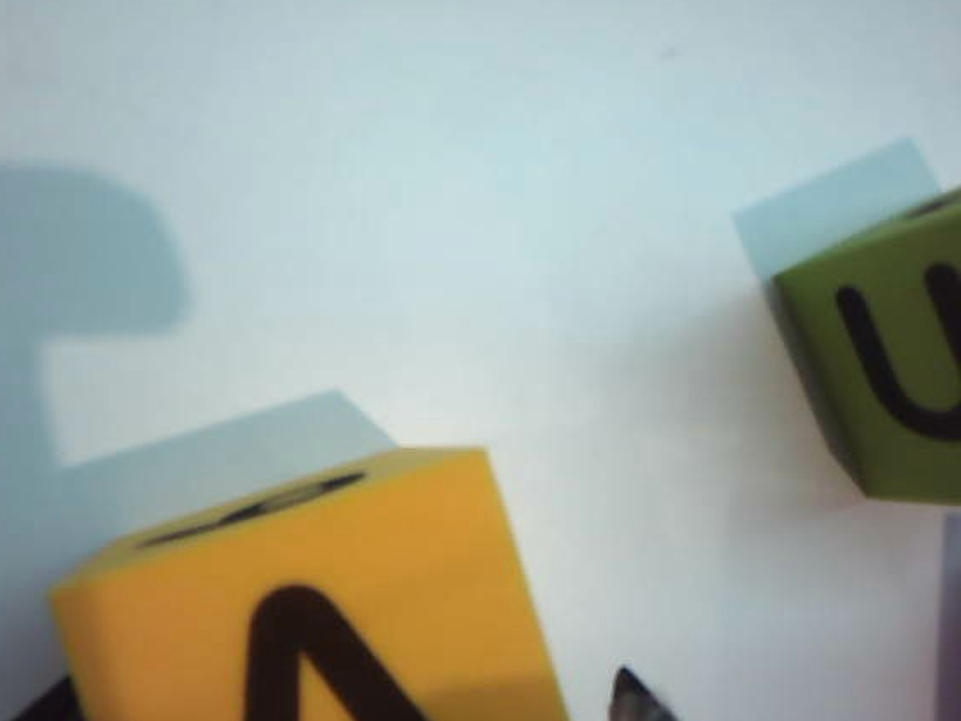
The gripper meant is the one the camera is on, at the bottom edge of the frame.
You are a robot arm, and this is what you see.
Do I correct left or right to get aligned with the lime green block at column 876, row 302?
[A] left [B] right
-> B
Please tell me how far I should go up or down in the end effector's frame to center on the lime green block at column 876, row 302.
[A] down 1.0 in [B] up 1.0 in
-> B
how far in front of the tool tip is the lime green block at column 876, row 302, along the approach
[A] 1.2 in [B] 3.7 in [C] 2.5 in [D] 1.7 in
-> C
